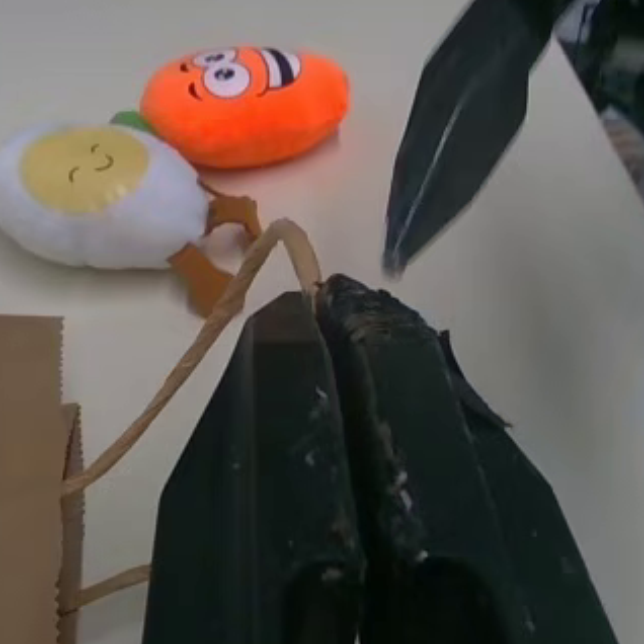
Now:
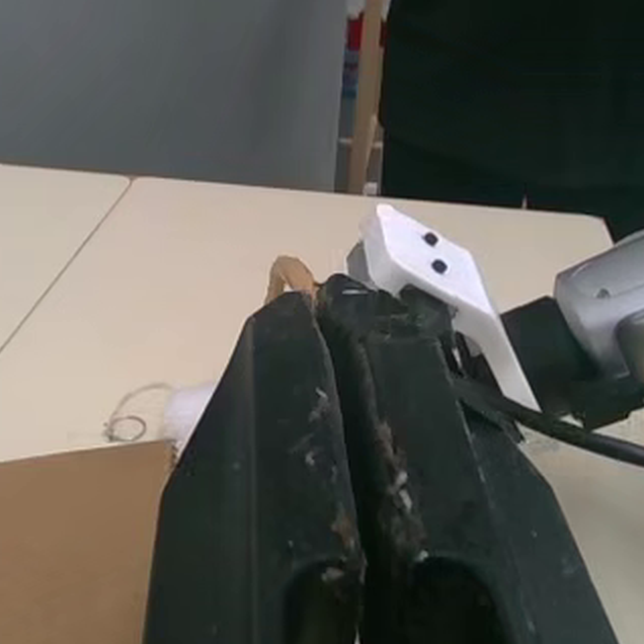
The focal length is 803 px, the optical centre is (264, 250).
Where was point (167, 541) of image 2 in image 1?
on the gripper
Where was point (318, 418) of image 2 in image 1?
on the gripper
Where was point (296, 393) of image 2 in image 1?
on the gripper
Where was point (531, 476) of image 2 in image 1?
on the gripper
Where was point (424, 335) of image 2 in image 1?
on the gripper
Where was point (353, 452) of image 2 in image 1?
on the gripper
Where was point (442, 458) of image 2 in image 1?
on the gripper
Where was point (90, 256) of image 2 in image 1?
out of view
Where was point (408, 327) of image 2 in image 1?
on the gripper
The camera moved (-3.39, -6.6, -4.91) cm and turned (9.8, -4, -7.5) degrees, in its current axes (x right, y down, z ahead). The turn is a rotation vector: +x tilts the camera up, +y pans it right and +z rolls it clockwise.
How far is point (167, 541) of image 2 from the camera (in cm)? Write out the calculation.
In image 1: it moves with the camera, so can't triangulate
Depth ≈ 6.2 cm
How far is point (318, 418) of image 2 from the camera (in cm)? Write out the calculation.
In image 1: it moves with the camera, so can't triangulate
Depth ≈ 6.5 cm
